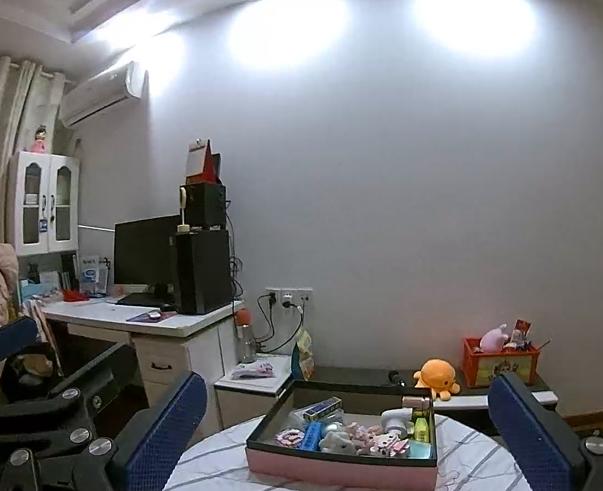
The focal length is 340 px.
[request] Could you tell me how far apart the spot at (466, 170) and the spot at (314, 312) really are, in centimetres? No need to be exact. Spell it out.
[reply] Ninety-nine centimetres.
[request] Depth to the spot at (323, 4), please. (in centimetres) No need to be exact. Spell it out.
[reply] One hundred fifty-eight centimetres.
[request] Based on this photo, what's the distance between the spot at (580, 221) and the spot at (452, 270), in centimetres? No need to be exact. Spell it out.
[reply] Seventy-three centimetres.
